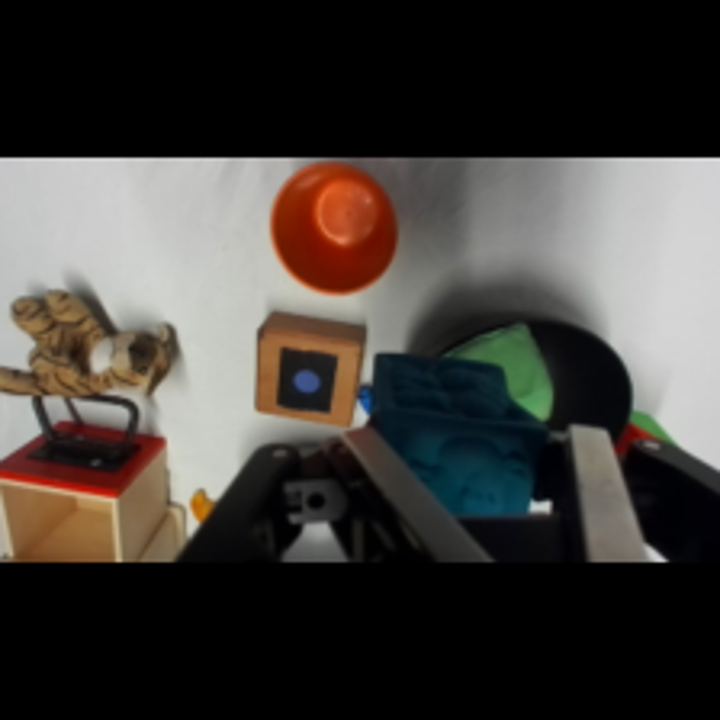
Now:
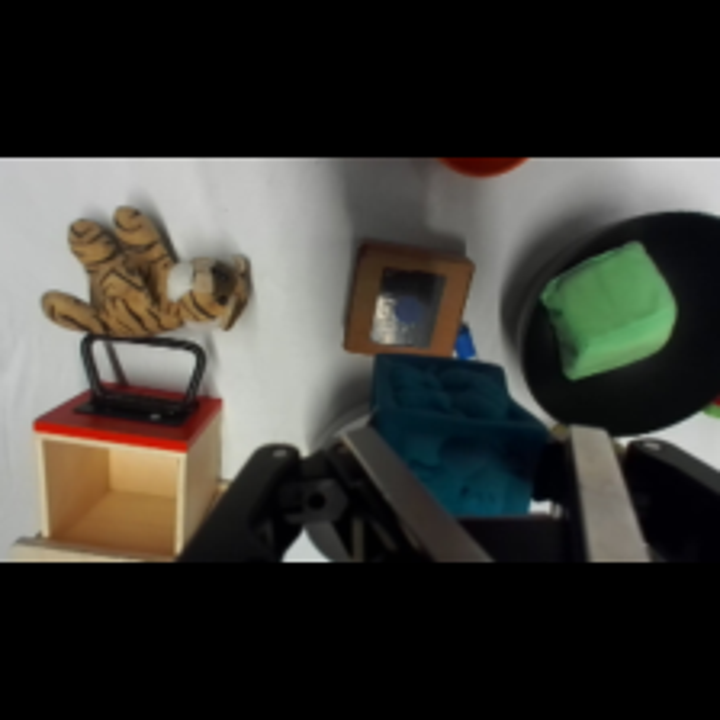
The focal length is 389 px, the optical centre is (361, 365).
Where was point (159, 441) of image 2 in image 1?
[94, 489]
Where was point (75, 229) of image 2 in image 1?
[15, 308]
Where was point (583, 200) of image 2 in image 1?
[472, 283]
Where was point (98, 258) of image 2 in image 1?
[39, 329]
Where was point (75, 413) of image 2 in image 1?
[29, 458]
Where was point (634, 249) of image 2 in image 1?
[520, 330]
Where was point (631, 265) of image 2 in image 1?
[516, 345]
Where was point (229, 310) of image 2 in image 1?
[148, 379]
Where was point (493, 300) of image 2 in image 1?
hidden
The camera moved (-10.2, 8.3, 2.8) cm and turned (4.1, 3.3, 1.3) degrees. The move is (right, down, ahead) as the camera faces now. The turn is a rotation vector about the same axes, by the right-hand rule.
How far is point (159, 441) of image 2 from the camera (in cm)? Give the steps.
In image 1: (94, 489)
Lens distortion: small
With the camera's turn undone = (94, 489) rotated by (-4.1, -3.3, -1.3) degrees = (55, 533)
Disparity in x = 55 - 159 = -104 px
Pixels from centre = 55 - 361 = -306 px
Depth = (focal length * move right - pixels from centre * move ahead) / disparity = (389 * (-10.2) - (-306) * 2.8) / (-104) = (-3967.8 - (-856.8)) / (-104) = -3111 / (-104) = 29.9 cm
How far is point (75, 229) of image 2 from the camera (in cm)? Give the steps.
In image 1: (15, 308)
Lens distortion: small
With the camera's turn undone = (15, 308) rotated by (-4.1, -3.3, -1.3) degrees = (-25, 342)
Disparity in y = 342 - 229 = 113 px
Pixels from centre = 342 - 365 = -23 px
Depth = (focal length * move down - pixels from centre * move ahead) / disparity = (389 * 8.3 - (-23) * 2.8) / 113 = (3228.7 - (-64.4)) / 113 = 3293.1 / 113 = 29.1 cm
